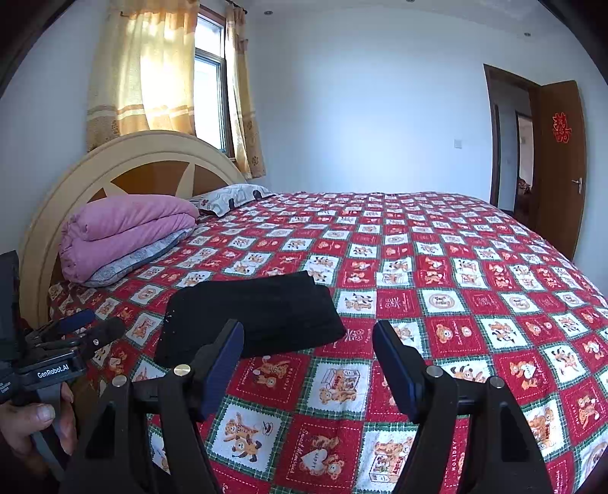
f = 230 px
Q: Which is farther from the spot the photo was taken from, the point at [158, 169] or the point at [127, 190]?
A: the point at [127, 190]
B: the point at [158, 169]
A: B
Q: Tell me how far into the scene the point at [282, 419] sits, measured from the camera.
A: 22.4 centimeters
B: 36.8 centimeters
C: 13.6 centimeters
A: A
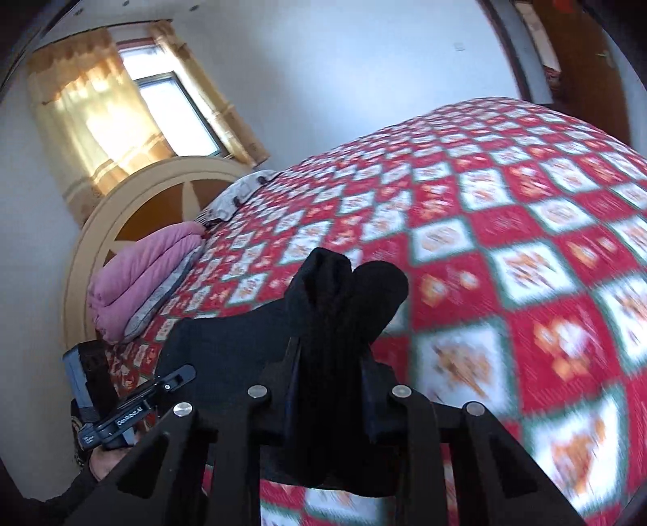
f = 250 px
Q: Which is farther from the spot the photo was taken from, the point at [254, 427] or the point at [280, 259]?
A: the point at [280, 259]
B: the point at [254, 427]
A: A
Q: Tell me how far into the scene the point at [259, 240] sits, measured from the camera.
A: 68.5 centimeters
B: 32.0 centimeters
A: A
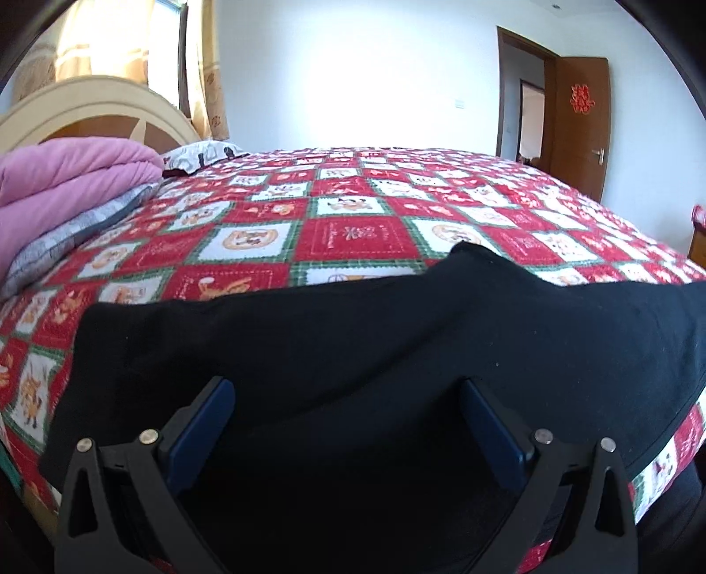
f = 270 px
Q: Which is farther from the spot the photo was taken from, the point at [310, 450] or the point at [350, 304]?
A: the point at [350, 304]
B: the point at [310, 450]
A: A
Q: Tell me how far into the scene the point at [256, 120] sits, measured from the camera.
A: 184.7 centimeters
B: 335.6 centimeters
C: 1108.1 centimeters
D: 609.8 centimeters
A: A
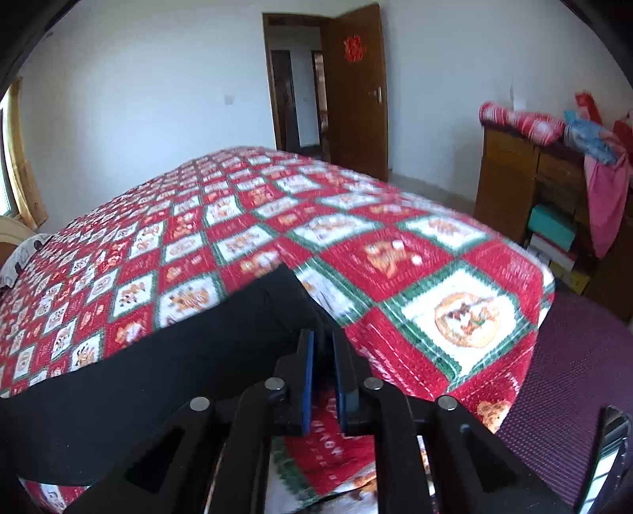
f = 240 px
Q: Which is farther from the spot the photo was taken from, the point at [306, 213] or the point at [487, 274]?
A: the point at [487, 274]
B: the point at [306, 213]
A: B
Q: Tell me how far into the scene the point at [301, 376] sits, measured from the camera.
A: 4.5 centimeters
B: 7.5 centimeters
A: B
